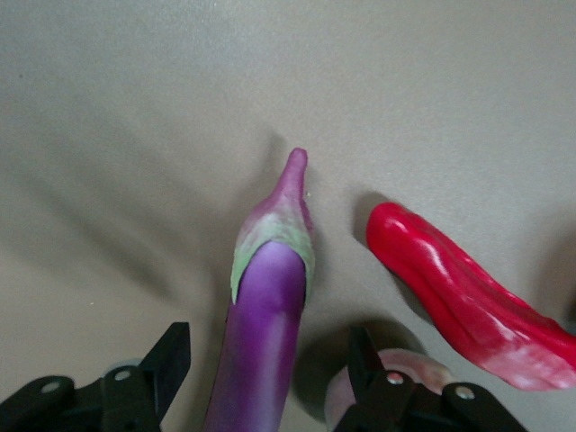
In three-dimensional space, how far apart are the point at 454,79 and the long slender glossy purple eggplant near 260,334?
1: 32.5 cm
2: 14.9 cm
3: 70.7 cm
2: 14.9 cm
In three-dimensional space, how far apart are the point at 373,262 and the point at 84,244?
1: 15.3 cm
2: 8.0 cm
1: 15.3 cm
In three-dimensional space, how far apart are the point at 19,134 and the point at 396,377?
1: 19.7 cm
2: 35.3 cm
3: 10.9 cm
1: 19.7 cm
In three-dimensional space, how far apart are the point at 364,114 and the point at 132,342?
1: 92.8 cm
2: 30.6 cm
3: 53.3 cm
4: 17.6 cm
4: 17.6 cm
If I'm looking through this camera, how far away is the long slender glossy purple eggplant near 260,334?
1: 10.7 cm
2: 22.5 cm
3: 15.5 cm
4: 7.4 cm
3: 15.5 cm
